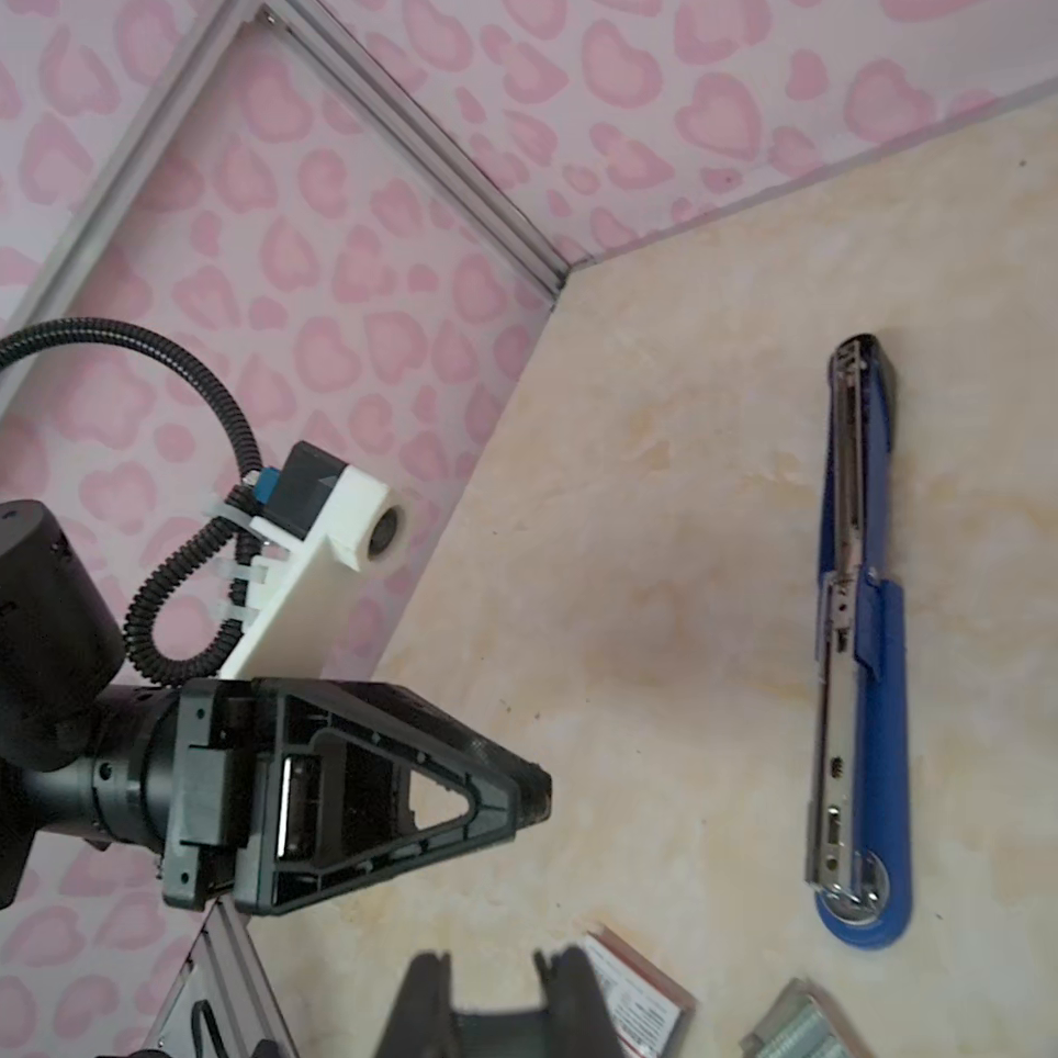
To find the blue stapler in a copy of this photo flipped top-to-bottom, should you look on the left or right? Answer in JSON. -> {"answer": "right"}
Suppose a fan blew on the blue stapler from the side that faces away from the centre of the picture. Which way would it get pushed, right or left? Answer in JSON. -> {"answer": "left"}
